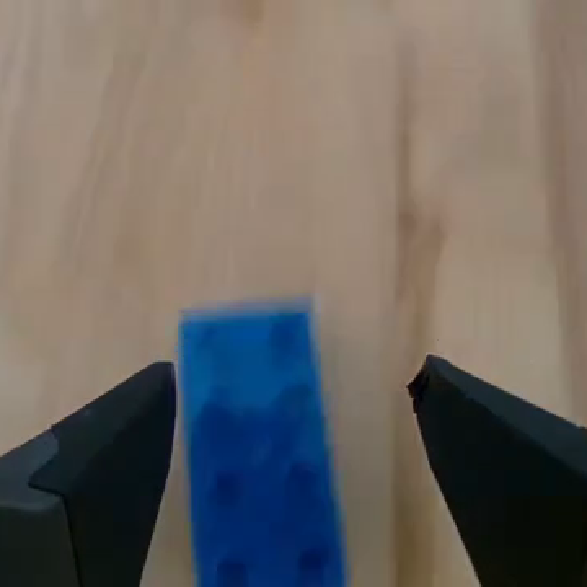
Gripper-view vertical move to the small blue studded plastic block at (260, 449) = down
